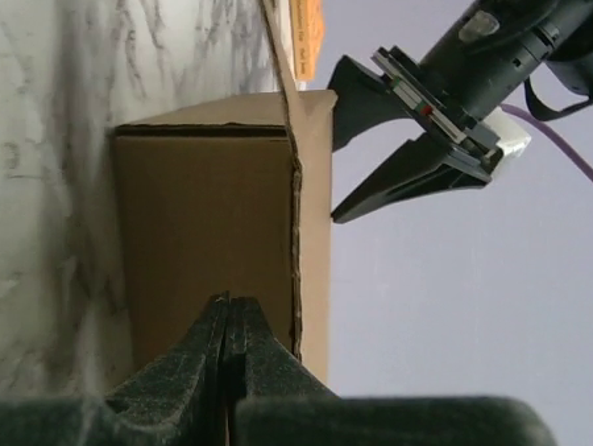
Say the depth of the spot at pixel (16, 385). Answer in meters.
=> about 0.119 meters
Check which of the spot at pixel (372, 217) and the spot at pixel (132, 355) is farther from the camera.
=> the spot at pixel (372, 217)
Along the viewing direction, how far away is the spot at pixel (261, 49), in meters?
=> about 0.404 meters
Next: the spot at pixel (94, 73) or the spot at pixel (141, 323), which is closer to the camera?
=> the spot at pixel (94, 73)
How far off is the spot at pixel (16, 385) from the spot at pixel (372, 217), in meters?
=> about 0.609 meters
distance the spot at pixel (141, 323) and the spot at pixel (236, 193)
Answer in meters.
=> about 0.062 meters
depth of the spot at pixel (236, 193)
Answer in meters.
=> about 0.159 meters
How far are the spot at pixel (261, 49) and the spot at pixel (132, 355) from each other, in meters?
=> about 0.287 meters
